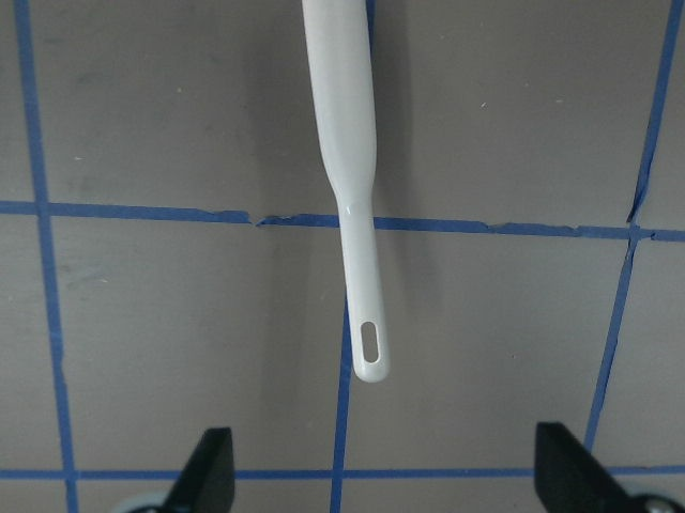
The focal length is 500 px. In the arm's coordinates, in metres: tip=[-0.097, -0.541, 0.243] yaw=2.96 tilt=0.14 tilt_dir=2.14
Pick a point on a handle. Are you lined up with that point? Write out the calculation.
Handle: at (360, 257)
Going straight down, the gripper lands at: (332, 268)
Gap right in the picture ≈ 0.014 m
Gap up in the picture ≈ 0.023 m
Picture right, in the arm's axes = (cos(yaw), sin(yaw)) = (cos(2.96), sin(2.96)) = (-0.984, 0.181)
Picture up, in the arm's axes = (-sin(yaw), cos(yaw)) = (-0.181, -0.984)
Move = gap right × picture right + gap up × picture up = 0.014 × (-0.984, 0.181) + 0.023 × (-0.181, -0.984) = (-0.018, -0.020) m
Target = tip + move = (-0.097, -0.541) + (-0.018, -0.020) = (-0.115, -0.561) m
Distance to move = √((-0.018)² + (-0.020)²) = 0.027 m
Lined up (within 0.02 m)? 0.027 ≥ 0.02, so no
